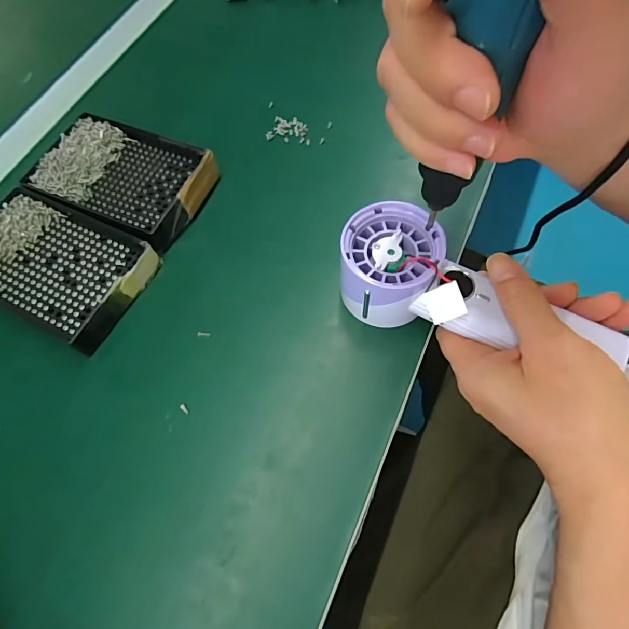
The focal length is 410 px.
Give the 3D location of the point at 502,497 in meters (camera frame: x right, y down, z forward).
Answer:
(0.160, 0.156, 0.353)

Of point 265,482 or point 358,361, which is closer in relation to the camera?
point 265,482

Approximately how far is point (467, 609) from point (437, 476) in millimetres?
99

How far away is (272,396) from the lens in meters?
0.278

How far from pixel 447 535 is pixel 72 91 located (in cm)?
53.6

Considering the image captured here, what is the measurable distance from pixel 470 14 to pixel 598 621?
0.255 metres

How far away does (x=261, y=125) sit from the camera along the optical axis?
0.377 m

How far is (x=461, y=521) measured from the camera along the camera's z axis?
0.351 metres

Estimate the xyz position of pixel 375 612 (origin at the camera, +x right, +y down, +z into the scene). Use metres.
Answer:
(0.050, 0.243, 0.337)

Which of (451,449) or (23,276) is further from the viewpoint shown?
(451,449)

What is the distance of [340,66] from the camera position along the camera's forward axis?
0.416m

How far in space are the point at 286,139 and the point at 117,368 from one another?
23.9cm

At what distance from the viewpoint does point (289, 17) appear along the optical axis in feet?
1.479

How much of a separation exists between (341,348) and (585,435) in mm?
148

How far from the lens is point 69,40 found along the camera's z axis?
136.0 cm

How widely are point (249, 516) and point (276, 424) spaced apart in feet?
0.182

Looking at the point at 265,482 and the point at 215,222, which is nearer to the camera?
the point at 265,482

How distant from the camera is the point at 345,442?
259 mm

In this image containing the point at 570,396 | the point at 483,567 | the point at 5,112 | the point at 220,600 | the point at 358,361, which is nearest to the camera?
the point at 570,396

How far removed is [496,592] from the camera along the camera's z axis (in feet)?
1.073

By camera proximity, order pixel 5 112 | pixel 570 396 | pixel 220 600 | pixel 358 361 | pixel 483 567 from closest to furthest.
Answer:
1. pixel 570 396
2. pixel 220 600
3. pixel 358 361
4. pixel 483 567
5. pixel 5 112

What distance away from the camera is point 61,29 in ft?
4.323

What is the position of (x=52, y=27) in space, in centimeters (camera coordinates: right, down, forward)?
(-82.7, -90.4, 130.5)
